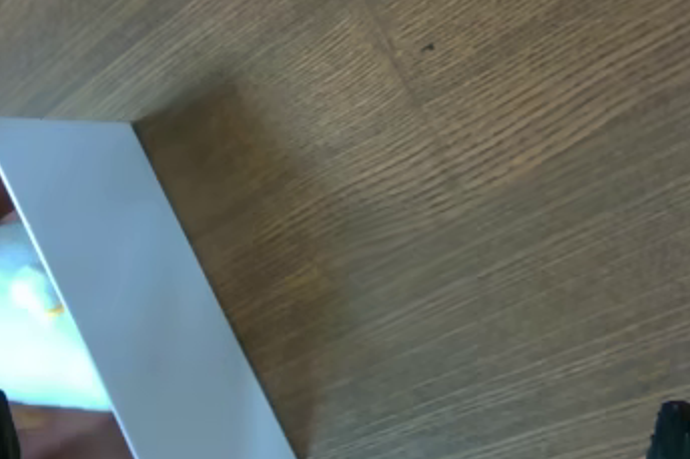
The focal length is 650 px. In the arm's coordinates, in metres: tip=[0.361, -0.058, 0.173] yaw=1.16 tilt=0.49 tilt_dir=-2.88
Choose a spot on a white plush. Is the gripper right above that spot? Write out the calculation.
White plush: pixel (9, 347)
Spot straight below the gripper: (487, 247)
Gap right in the image: about -0.195 m
Gap up in the image: about -0.045 m
Image right, in the arm's axes = (cos(yaw), sin(yaw)) = (cos(1.16), sin(1.16)) = (0.399, 0.917)
Image up, in the arm's axes = (-sin(yaw), cos(yaw)) = (-0.917, 0.399)
Move = gap right * image right + gap up * image up = -0.195 * (0.399, 0.917) + (-0.045) * (-0.917, 0.399) = (-0.037, -0.197) m
New position = tip + move = (0.361, -0.058) + (-0.037, -0.197) = (0.324, -0.255) m
Length of the move = sqrt((-0.037)^2 + (-0.197)^2) = 0.200 m
Lined up (within 0.02 m)? 0.200 >= 0.02, so no
